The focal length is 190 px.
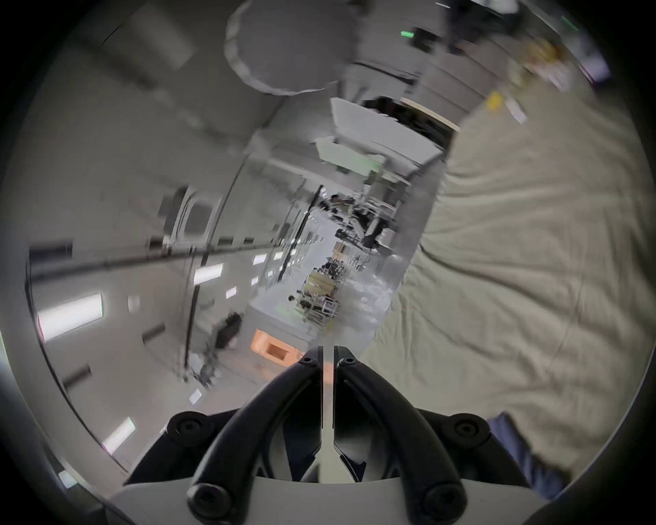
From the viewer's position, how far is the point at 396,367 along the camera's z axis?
23.29 inches

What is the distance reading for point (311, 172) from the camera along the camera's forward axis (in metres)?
5.645

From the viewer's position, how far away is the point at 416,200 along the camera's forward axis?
2.799 m

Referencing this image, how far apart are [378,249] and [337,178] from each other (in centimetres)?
284.7

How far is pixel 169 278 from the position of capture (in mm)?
4005

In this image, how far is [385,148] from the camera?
3.039 m

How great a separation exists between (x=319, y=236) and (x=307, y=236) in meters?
0.489

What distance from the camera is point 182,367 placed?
5016 mm

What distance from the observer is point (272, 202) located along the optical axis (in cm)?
752.8

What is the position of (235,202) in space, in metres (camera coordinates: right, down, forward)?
(-3.225, -2.126, 6.111)

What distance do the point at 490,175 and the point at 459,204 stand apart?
0.602ft

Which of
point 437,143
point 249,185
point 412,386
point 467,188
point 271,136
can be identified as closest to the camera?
point 412,386

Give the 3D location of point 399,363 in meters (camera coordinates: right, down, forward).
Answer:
(0.249, 0.349, 0.592)

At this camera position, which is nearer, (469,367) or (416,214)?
(469,367)

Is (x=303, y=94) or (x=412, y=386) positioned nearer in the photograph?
(x=412, y=386)

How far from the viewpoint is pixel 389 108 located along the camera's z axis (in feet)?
9.558

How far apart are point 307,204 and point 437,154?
572.1 centimetres

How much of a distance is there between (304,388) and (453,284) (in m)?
0.582

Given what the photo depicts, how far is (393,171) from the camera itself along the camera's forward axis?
152.62 inches

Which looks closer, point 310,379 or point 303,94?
point 310,379

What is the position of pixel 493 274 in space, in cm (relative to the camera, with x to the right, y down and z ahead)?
(39.6, 2.6, 35.5)

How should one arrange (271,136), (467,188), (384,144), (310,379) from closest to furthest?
1. (310,379)
2. (467,188)
3. (384,144)
4. (271,136)

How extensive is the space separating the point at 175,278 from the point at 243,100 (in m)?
5.165
